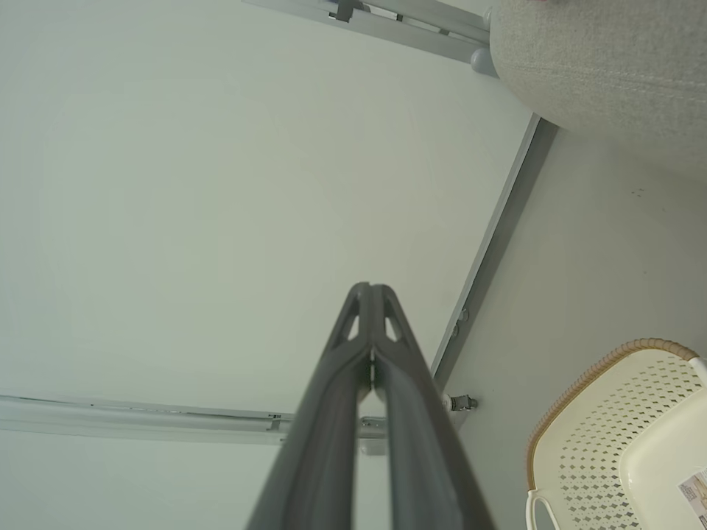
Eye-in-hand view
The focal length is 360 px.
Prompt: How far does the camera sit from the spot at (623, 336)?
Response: 535 millimeters.

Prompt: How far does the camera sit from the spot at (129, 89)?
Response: 634 millimeters.

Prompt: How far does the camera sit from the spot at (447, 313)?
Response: 920 millimeters.

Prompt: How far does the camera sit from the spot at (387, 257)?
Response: 828 millimeters.

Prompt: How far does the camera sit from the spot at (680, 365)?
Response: 368 millimeters.

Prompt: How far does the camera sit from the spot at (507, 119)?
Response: 692 millimeters.

